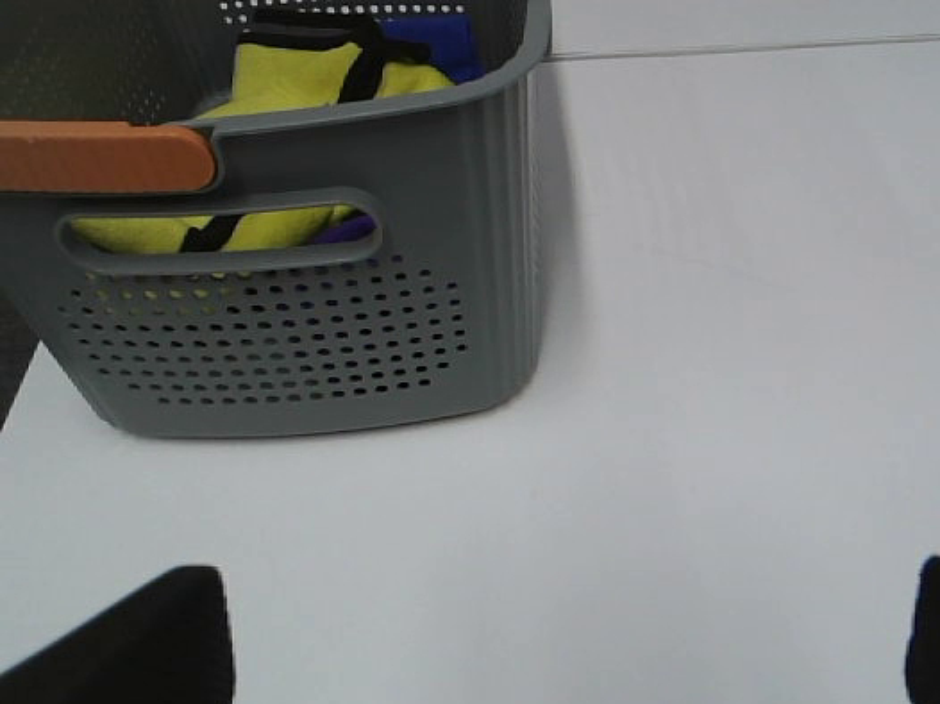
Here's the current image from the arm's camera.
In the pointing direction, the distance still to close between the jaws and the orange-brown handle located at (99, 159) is 194 millimetres.
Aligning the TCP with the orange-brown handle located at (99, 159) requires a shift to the left.
